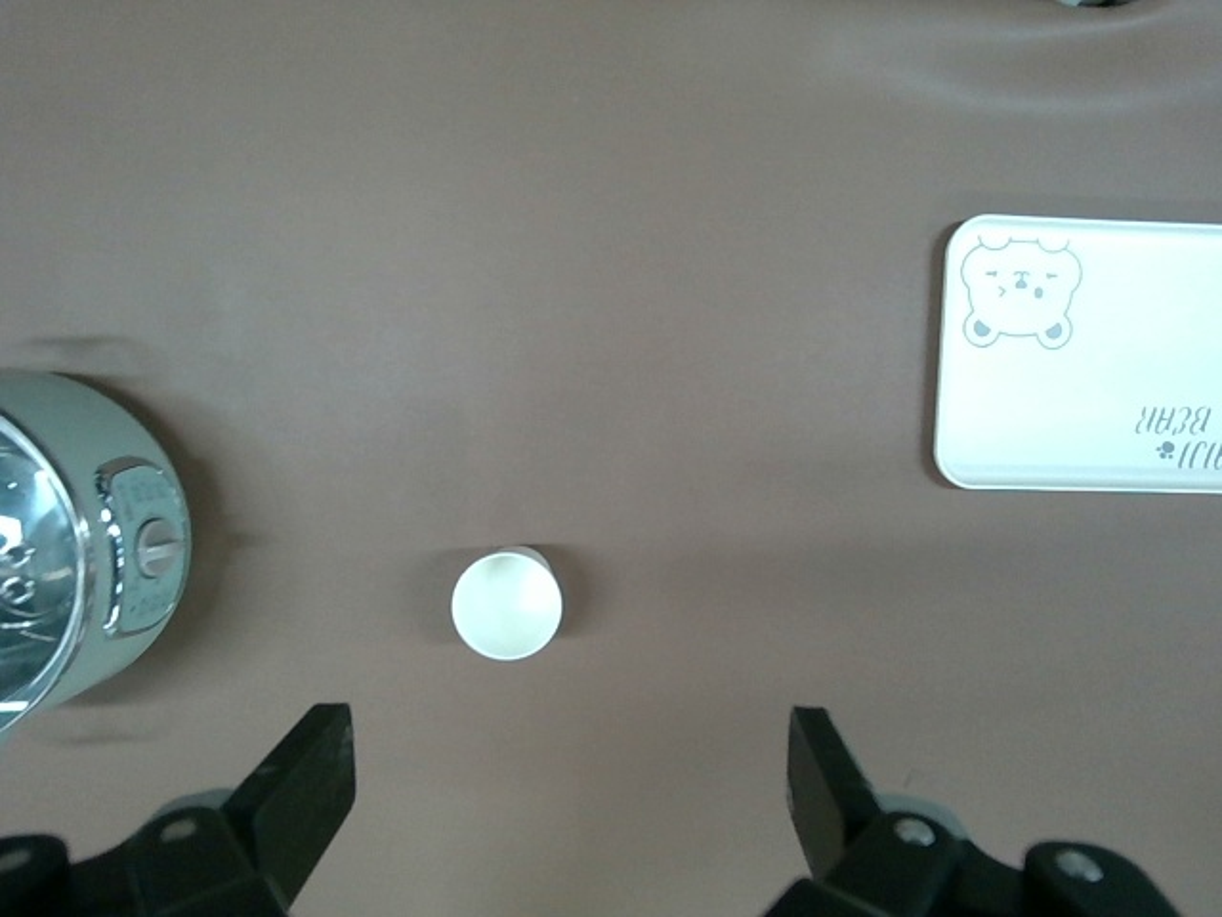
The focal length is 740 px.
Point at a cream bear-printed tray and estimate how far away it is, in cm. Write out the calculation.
Pixel: (1079, 367)
Opposite edges: (1077, 488), (1082, 220)
Apparent size = sqrt((1082 - 1077)^2 + (488 - 220)^2) = 268 px
Real size: about 22.1 cm
Depth = focal length * real size / apparent size = 740 * 22.1 / 268 = 61.0 cm
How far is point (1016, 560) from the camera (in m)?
0.63
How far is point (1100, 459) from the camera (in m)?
0.62
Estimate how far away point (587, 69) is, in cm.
57.5
